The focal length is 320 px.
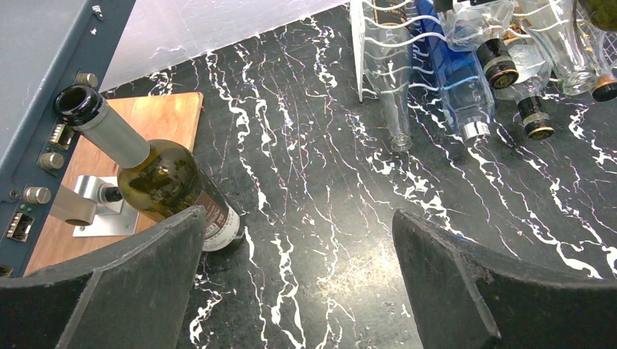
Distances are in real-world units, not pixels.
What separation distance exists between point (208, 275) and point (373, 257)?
226 mm

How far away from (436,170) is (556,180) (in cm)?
15.9

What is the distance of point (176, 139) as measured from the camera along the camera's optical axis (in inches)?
20.85

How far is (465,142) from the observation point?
1.398 ft

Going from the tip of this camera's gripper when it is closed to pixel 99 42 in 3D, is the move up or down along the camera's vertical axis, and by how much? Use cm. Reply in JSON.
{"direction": "up", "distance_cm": 12.4}

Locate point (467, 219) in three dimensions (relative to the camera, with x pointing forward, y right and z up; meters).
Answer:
(0.421, 0.222, -0.057)

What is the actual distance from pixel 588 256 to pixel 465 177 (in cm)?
16.7

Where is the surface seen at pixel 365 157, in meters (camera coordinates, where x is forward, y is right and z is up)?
(0.483, 0.096, 0.031)

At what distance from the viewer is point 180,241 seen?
118 mm

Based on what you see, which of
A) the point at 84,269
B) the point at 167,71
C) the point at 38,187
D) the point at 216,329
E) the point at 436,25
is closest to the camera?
the point at 84,269

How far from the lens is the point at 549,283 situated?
61 millimetres

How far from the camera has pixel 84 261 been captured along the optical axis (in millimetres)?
83

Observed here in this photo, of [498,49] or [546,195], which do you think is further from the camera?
[546,195]

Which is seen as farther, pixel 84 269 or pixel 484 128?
pixel 484 128

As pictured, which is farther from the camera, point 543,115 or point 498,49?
point 543,115

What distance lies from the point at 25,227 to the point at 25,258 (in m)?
0.02

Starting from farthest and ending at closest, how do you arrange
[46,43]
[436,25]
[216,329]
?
[436,25], [216,329], [46,43]

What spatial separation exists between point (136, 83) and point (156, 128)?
148mm

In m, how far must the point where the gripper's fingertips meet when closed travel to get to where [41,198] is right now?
0.16

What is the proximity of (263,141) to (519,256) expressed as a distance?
39.5 cm

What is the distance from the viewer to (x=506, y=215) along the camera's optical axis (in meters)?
0.42

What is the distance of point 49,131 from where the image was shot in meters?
0.20

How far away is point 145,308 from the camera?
0.09 meters

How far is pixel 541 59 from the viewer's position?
432mm

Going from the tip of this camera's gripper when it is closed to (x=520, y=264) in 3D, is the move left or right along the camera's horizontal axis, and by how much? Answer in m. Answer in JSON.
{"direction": "right", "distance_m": 0.060}

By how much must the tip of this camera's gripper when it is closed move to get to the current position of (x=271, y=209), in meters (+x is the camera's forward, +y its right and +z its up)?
(0.315, -0.043, -0.029)

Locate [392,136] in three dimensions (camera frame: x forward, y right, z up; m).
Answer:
(0.439, 0.125, 0.058)
